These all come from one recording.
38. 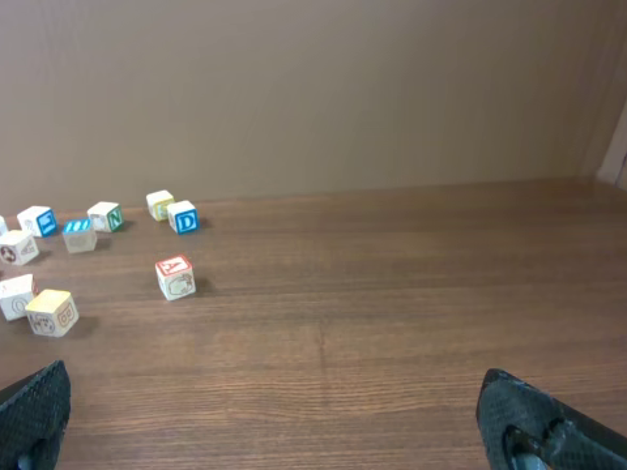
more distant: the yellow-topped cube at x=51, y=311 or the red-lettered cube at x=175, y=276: The red-lettered cube.
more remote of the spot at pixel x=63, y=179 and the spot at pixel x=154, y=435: The spot at pixel x=63, y=179.
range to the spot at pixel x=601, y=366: 35.0 centimetres.
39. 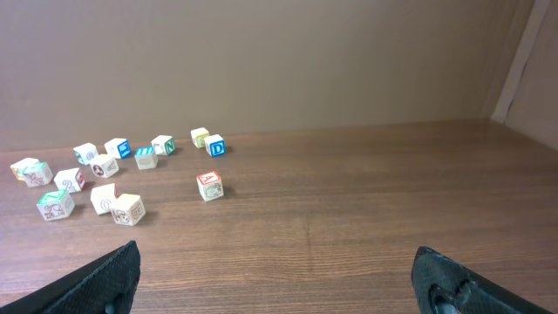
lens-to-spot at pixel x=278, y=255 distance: 32.8 centimetres.
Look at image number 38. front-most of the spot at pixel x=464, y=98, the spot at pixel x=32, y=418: The spot at pixel x=32, y=418.
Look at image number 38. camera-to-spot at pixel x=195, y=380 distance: 32.5 centimetres.
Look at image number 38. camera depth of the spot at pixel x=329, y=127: 59.9 centimetres.
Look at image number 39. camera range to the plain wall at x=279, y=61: 56.7 centimetres.
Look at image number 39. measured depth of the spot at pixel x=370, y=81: 59.9 centimetres.
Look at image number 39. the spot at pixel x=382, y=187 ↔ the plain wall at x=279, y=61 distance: 31.4 centimetres.
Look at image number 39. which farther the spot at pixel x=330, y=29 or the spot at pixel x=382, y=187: The spot at pixel x=330, y=29.
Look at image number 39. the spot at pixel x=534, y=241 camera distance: 33.0 centimetres.
